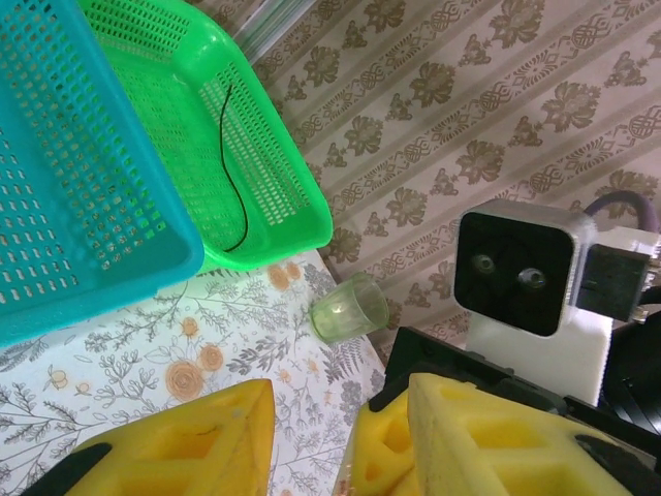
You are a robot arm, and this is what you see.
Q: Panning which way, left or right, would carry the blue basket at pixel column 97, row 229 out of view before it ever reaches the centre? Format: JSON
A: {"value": "right"}
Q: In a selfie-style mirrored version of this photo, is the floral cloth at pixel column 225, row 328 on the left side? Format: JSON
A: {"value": "no"}
